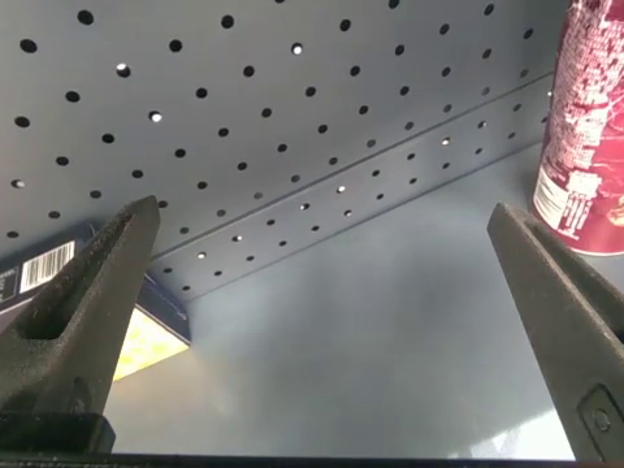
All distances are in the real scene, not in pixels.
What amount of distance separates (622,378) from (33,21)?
7.97 inches

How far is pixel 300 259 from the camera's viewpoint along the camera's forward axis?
301mm

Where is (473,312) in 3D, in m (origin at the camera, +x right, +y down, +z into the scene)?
(0.094, 0.046, 0.253)

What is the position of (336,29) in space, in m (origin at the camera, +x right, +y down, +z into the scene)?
(0.011, -0.095, 0.200)

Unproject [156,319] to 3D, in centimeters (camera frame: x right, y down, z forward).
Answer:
(-9.1, 5.0, 24.7)

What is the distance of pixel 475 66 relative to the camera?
0.797 feet

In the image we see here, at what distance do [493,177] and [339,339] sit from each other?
0.509ft

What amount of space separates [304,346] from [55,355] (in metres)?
0.201

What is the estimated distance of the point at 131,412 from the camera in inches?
10.31

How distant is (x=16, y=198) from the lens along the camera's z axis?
0.199m

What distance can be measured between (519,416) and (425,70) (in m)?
0.184

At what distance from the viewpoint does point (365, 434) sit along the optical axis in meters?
0.227

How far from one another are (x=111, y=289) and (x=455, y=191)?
25.8cm

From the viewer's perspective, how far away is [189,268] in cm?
27.8

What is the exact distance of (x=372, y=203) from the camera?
0.296 m

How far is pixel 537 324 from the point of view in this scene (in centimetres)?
10.4

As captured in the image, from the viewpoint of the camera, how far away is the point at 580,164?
0.210 meters

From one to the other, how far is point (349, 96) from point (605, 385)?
0.182 metres

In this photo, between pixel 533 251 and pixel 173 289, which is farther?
pixel 173 289

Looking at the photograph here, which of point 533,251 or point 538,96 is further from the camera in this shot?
point 538,96

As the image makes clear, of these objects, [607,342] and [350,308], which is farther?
[350,308]
